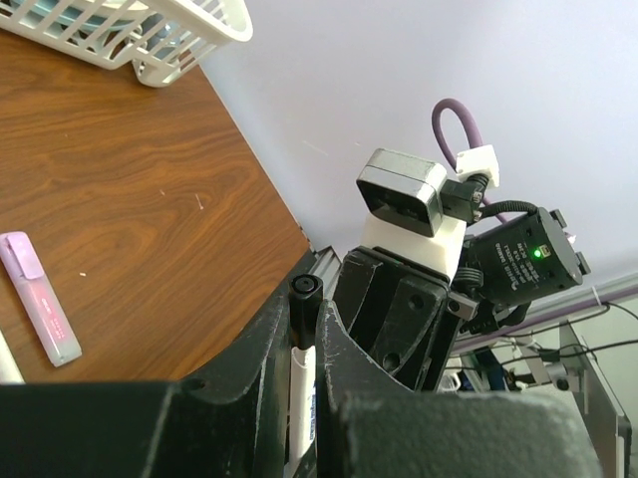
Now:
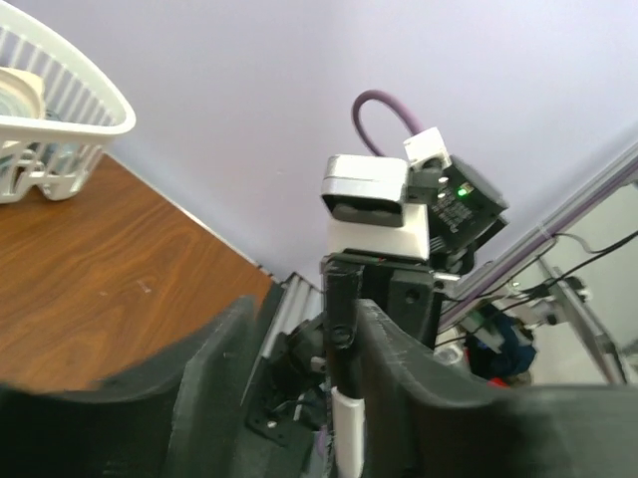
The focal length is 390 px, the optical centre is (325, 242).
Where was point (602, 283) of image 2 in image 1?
hidden
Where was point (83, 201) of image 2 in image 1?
[166, 97]
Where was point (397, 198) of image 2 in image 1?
moved
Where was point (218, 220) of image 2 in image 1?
[277, 169]
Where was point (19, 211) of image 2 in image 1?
[108, 80]
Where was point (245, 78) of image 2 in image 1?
[363, 37]
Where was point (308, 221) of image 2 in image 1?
hidden
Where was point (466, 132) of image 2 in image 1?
[559, 171]
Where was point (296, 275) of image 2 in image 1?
[331, 250]
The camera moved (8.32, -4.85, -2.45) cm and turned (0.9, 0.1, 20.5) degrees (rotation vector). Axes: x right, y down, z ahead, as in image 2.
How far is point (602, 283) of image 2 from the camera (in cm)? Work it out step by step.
In image 1: hidden, so can't triangulate
Depth ~ 217.0 cm
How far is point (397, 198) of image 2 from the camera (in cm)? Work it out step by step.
In image 1: it moved, so can't triangulate
Depth ~ 18.5 cm
